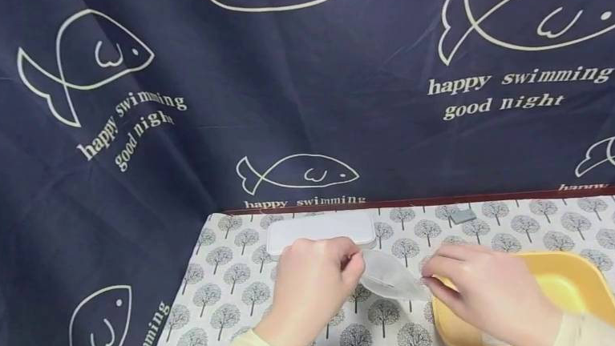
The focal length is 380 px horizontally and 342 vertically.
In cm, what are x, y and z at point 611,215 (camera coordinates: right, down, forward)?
(54.5, 8.3, 61.3)

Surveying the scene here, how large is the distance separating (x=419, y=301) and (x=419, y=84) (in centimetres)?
37.6

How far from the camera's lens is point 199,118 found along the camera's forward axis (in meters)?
0.664

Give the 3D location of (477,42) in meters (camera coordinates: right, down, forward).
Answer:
(0.228, -0.195, 0.498)

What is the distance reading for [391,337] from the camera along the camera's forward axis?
0.541 m

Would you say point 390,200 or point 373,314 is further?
point 390,200

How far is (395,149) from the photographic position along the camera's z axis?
2.086ft

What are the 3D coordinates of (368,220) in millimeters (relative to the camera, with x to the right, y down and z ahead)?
(120, 102, 721)

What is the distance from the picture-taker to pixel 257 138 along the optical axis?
679 mm

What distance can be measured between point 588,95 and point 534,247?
28.1cm

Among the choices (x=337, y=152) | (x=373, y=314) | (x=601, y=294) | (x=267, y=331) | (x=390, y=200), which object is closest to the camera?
(x=267, y=331)

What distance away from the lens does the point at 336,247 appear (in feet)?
1.234

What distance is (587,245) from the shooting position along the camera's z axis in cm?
58.1

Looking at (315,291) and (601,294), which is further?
(601,294)

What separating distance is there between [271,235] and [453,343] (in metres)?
0.391

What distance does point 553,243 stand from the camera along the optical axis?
1.959 feet

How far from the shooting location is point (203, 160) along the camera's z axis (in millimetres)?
742

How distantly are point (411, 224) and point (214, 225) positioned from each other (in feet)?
1.326

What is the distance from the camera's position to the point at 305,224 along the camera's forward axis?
0.746m

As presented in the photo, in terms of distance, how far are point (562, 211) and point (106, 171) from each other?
0.767 m

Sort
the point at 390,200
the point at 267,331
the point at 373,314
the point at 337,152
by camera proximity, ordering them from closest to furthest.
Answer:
1. the point at 267,331
2. the point at 373,314
3. the point at 337,152
4. the point at 390,200

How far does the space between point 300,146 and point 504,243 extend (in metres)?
0.407

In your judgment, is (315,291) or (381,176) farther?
(381,176)
